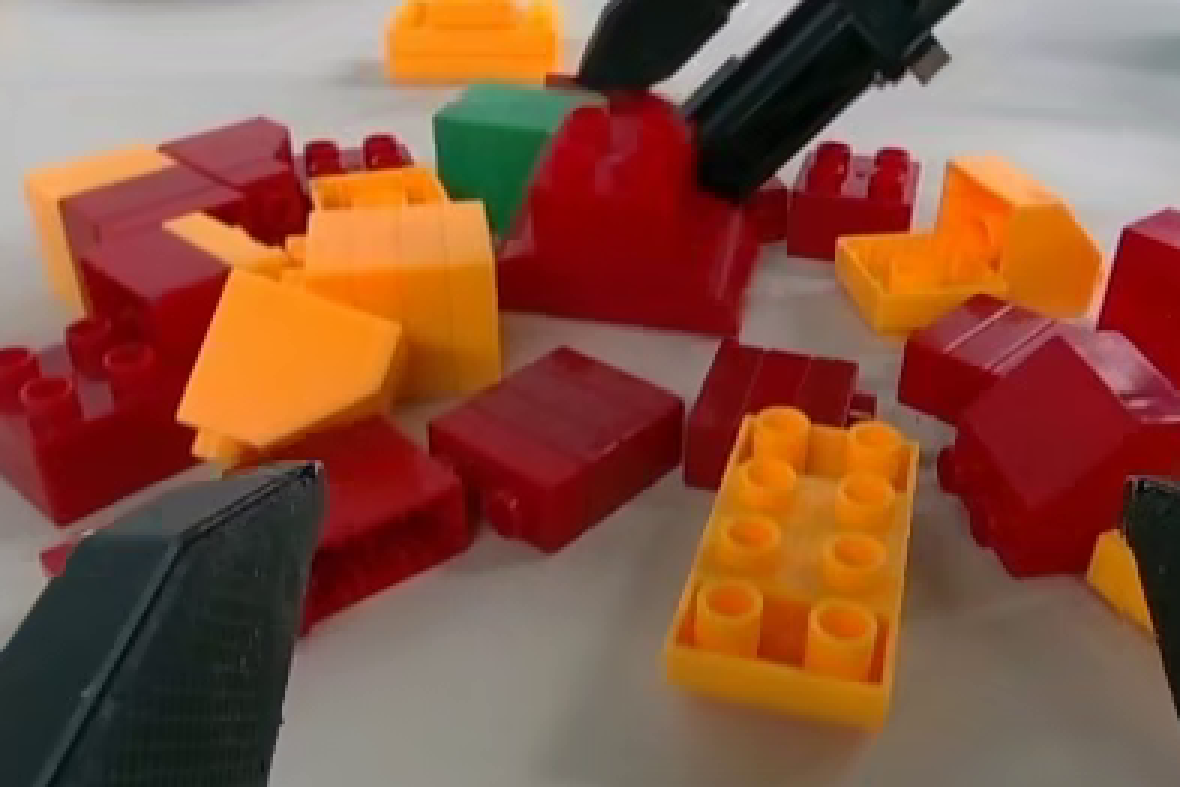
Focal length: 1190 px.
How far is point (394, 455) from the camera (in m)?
0.213
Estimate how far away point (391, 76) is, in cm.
44.7
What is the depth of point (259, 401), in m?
0.212
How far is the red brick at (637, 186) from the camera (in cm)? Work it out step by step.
Actual size ≈ 5.6 cm
Edge pixels: (619, 322), (649, 96)
Apparent size = √((649 - 619)² + (322 - 96)²) = 228 px
Distance from the camera = focal length × actual size / apparent size = 1190 × 5.6 / 228 = 29.2 cm
